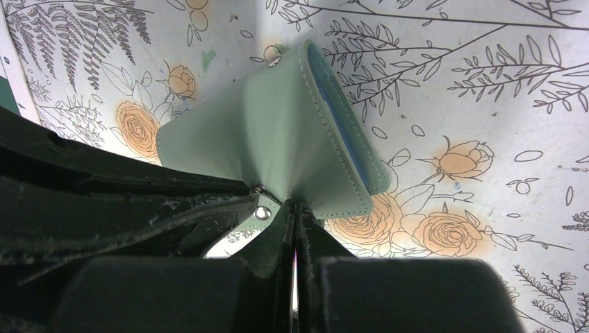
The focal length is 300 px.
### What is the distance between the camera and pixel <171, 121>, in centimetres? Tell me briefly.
The distance from the camera to pixel <171, 121> is 16.3 cm.

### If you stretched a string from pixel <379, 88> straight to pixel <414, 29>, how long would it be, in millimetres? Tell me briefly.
The estimated distance from pixel <414, 29> to pixel <379, 88> is 24 mm.

